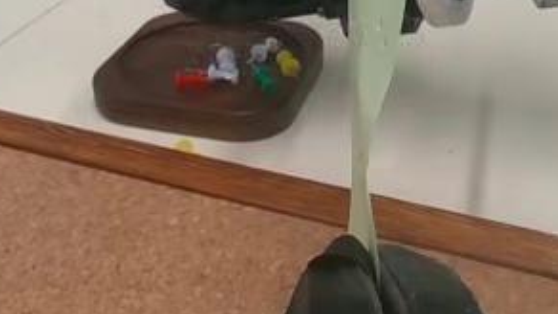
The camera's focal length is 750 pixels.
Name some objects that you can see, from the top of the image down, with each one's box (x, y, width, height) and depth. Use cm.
- brown tray: [94, 13, 229, 129], 31.4 cm
- push pin: [214, 46, 25, 29], 32.8 cm
- push pin: [174, 71, 36, 21], 31.4 cm

